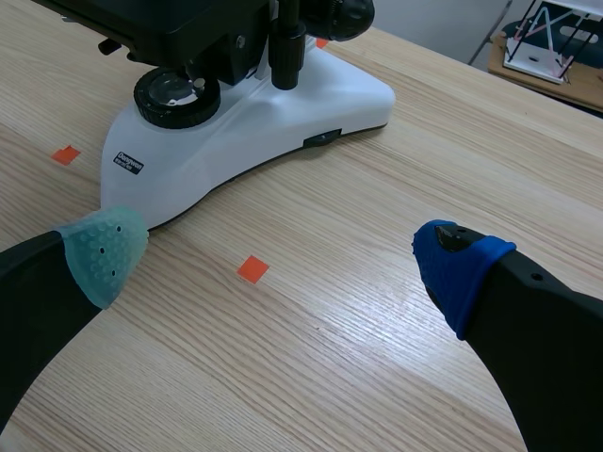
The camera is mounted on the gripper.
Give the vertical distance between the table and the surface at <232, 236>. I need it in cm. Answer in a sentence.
It's 0.0 cm up.
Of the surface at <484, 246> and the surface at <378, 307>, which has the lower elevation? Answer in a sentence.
It's the surface at <378, 307>.
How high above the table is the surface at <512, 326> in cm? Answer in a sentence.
Its height is 20.1 cm.
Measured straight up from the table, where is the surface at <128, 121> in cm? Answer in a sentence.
It's 6.7 cm up.
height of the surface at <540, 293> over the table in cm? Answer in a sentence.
It's 21.3 cm up.
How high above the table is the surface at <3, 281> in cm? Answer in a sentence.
Its height is 20.4 cm.
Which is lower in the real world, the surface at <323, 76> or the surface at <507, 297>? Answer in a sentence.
The surface at <323, 76> is lower.
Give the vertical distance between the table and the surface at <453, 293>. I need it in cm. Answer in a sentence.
It's 18.7 cm up.
